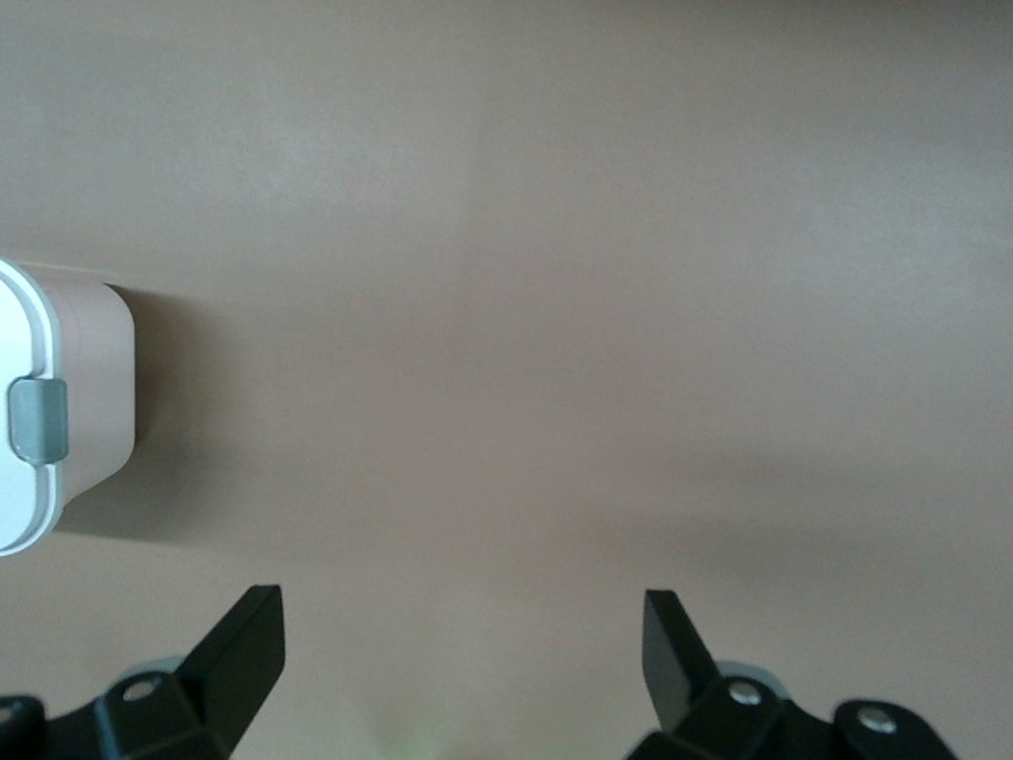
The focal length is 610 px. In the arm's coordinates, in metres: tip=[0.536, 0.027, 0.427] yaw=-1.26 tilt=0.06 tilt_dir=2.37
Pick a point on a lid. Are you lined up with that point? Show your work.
Lid: pixel (34, 391)
Going straight down, the gripper lands at: (517, 381)
Gap right in the image ≈ -0.347 m
Gap up in the image ≈ 0.017 m
Image right, in the arm's axes = (cos(yaw), sin(yaw)) = (cos(-1.26), sin(-1.26)) = (0.306, -0.952)
Image up, in the arm's axes = (-sin(yaw), cos(yaw)) = (0.952, 0.306)
Move = gap right × image right + gap up × image up = -0.347 × (0.306, -0.952) + 0.017 × (0.952, 0.306) = (-0.090, 0.336) m
Goal = tip + move = (0.536, 0.027) + (-0.090, 0.336) = (0.446, 0.363) m
Length of the move = √((-0.090)² + 0.336²) = 0.348 m
Lined up (within 0.02 m)? 0.348 ≥ 0.02, so no
